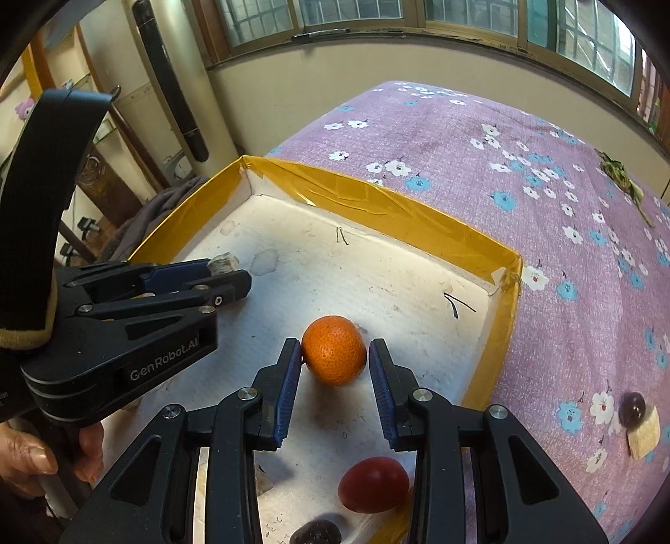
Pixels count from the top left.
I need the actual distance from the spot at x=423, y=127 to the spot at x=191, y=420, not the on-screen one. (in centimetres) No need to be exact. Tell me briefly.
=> Measured in 3D, the distance from the spot at x=423, y=127 to the spot at x=191, y=420 is 35 cm.
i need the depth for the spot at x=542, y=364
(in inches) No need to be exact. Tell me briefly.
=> The spot at x=542, y=364 has a depth from the camera of 5 in.
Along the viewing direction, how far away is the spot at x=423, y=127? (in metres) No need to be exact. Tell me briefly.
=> The depth of the spot at x=423, y=127 is 0.27 m.
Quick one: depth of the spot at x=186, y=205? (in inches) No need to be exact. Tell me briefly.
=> The estimated depth of the spot at x=186, y=205 from the camera is 7 in.
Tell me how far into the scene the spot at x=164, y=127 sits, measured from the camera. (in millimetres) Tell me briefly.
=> The z-distance from the camera to the spot at x=164, y=127 is 1232 mm.
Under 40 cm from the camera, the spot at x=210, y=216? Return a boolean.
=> true
